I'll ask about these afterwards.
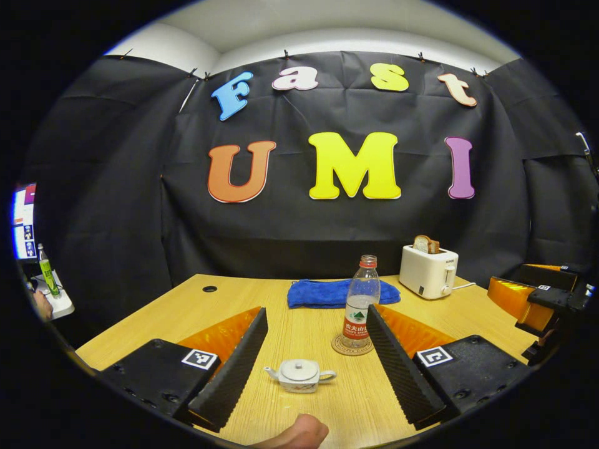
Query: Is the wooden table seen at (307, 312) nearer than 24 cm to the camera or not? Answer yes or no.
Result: No
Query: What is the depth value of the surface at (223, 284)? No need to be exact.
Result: 67 cm
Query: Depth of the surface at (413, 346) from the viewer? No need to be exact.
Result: 7 cm
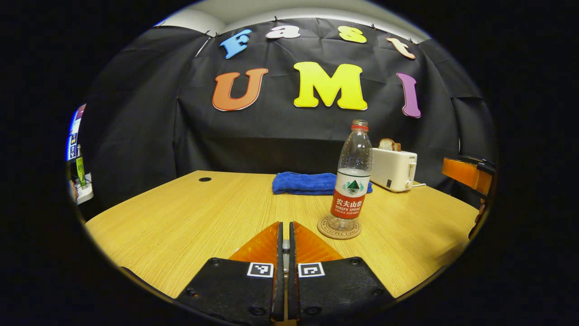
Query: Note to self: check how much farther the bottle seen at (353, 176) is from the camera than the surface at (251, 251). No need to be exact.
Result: 12 cm
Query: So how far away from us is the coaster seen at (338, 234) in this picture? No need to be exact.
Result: 23 cm
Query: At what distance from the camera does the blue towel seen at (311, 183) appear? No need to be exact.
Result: 46 cm
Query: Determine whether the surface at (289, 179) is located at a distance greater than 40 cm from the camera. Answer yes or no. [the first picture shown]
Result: Yes
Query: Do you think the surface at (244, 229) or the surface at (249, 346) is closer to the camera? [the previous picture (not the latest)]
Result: The surface at (249, 346)
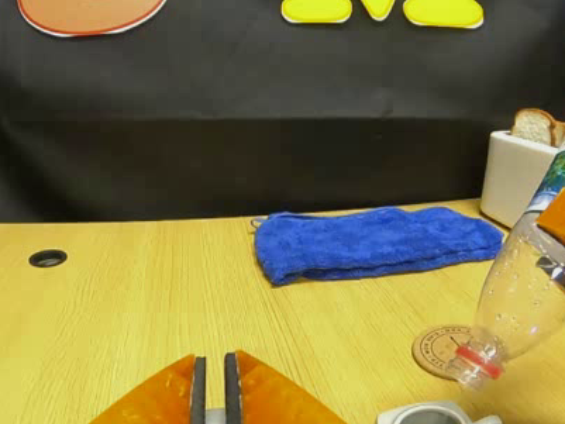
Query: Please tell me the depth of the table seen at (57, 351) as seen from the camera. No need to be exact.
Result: 36 cm
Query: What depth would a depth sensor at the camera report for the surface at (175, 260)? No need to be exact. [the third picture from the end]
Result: 79 cm
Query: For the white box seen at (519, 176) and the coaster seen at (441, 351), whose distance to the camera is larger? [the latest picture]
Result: The white box
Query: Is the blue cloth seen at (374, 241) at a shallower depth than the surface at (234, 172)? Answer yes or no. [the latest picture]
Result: Yes
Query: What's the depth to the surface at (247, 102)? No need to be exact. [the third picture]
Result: 66 cm
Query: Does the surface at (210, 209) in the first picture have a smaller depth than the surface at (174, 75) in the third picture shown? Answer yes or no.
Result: No
